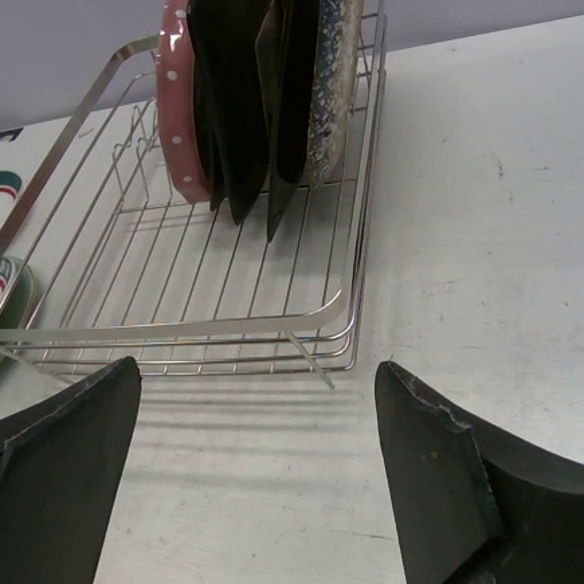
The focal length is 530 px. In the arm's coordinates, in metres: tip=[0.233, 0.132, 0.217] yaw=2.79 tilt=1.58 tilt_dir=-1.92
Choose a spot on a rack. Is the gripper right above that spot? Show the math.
Rack: pixel (151, 274)
Going straight down, the gripper lands at: (390, 562)
Offset right in the picture: about -0.199 m
Offset up in the picture: about 0.278 m
Picture right, in the arm's axes = (cos(yaw), sin(yaw)) = (cos(2.79), sin(2.79)) = (-0.939, 0.344)
Picture up, in the arm's axes = (-sin(yaw), cos(yaw)) = (-0.344, -0.939)
Move = offset right * picture right + offset up * picture up = -0.199 * (-0.939, 0.344) + 0.278 * (-0.344, -0.939) = (0.091, -0.329) m
New position = tip + move = (0.233, 0.132) + (0.091, -0.329) = (0.324, -0.197) m
Length of the move = sqrt(0.091^2 + (-0.329)^2) = 0.341 m
Lined up (within 0.02 m)? 0.341 >= 0.02, so no
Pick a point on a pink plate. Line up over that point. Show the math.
Pink plate: pixel (175, 58)
Going straight down, the gripper lands at: (390, 562)
Offset right in the picture: about -0.088 m
Offset up in the picture: about 0.313 m
Picture right, in the arm's axes = (cos(yaw), sin(yaw)) = (cos(2.79), sin(2.79)) = (-0.939, 0.344)
Picture up, in the arm's axes = (-sin(yaw), cos(yaw)) = (-0.344, -0.939)
Move = offset right * picture right + offset up * picture up = -0.088 * (-0.939, 0.344) + 0.313 * (-0.344, -0.939) = (-0.025, -0.324) m
New position = tip + move = (0.233, 0.132) + (-0.025, -0.324) = (0.208, -0.192) m
Length of the move = sqrt((-0.025)^2 + (-0.324)^2) = 0.325 m
Already lined up (within 0.02 m)? 0.325 >= 0.02, so no
